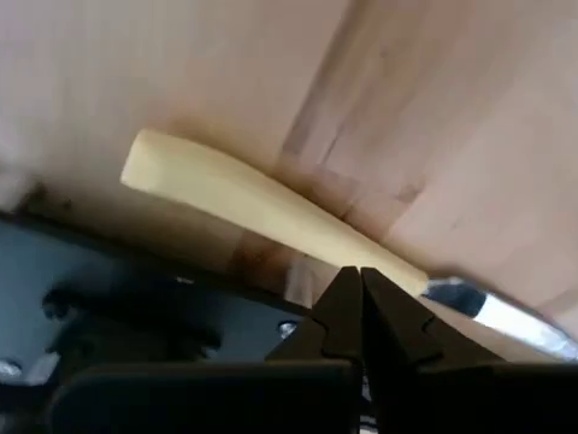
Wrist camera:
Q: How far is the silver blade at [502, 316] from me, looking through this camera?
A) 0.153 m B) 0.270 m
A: A) 0.153 m
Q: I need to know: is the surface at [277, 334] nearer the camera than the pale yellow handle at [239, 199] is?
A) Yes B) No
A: B) No
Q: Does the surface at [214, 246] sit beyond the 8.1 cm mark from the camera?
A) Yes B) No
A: A) Yes
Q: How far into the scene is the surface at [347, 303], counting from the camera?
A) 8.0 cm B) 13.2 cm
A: A) 8.0 cm
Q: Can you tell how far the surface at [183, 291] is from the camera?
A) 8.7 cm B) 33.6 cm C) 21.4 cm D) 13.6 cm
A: D) 13.6 cm
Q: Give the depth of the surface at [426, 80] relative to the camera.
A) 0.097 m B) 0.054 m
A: A) 0.097 m
